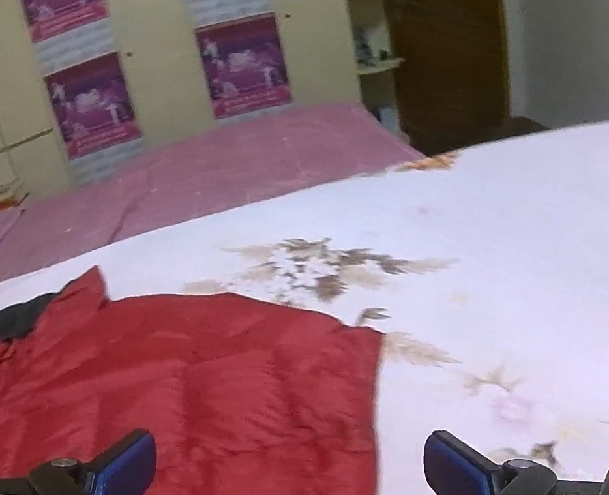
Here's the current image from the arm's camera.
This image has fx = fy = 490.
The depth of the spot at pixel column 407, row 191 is 49.5 centimeters.
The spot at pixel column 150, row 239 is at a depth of 50.5 centimeters.
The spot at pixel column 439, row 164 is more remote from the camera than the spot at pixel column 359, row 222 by 9.8 centimeters.
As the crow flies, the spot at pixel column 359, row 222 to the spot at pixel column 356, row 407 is 23.5 centimeters.
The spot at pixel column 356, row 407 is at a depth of 24.3 centimeters.
